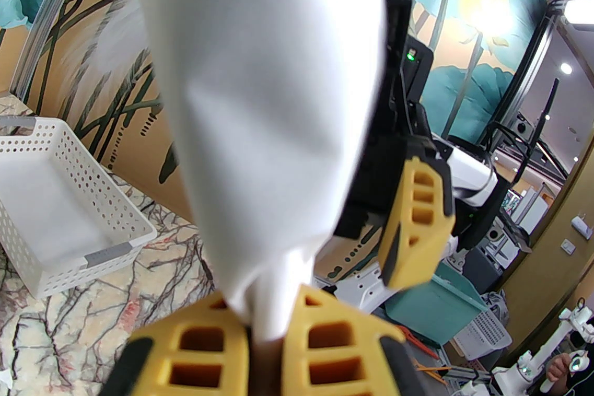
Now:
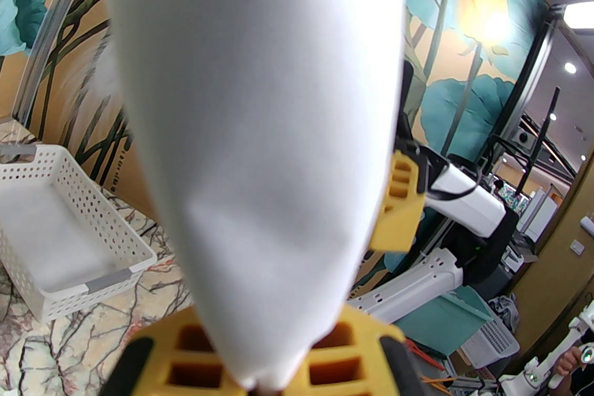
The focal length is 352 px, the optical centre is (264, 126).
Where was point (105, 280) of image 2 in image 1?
[104, 254]
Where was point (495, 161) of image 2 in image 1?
[493, 149]
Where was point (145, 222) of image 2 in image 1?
[143, 199]
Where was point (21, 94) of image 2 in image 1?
[20, 69]
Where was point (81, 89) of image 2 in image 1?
[82, 64]
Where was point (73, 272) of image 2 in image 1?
[71, 246]
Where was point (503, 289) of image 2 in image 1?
[492, 285]
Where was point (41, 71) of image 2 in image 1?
[41, 46]
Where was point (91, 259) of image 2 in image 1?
[89, 234]
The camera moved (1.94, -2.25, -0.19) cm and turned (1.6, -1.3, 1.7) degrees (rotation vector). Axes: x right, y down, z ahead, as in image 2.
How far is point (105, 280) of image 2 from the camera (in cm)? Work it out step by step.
Same point in image 1: (104, 254)
Lens distortion: too large to triangulate
Depth by eye ~ 37.2 cm
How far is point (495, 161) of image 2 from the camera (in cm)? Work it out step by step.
Same point in image 1: (493, 149)
Lens distortion: too large to triangulate
Depth by eye ~ 63.5 cm
